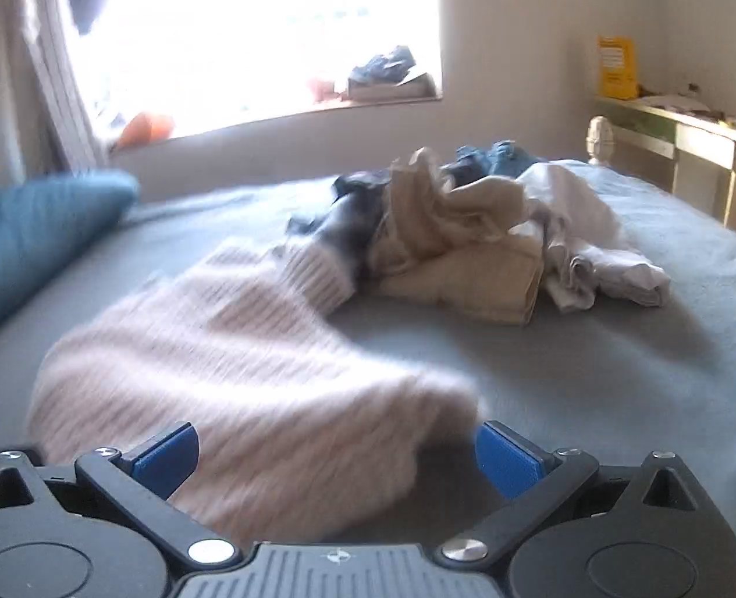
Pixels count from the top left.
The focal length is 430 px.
<question>Pixel x=252, y=70 is further than pixel x=38, y=209 by how much? A rough figure will do.</question>
<answer>~129 centimetres</answer>
<question>depth of pixel x=583, y=296
A rough figure will do.</question>
<answer>~46 centimetres</answer>
<question>Find the distance between pixel x=625, y=205 and the camera. A rough figure will do.</question>
<answer>~76 centimetres</answer>
<question>Is pixel x=118, y=138 farther from the camera than pixel x=601, y=244, or is it the other way around?</question>
<answer>pixel x=118, y=138</answer>
<question>For this image, determine the depth of pixel x=607, y=43. A rough figure will do.</question>
<answer>~141 centimetres</answer>
<question>What is the true 3D distance from pixel x=118, y=138 to pixel x=583, y=296? A rough figure will do.</question>
<answer>~185 centimetres</answer>
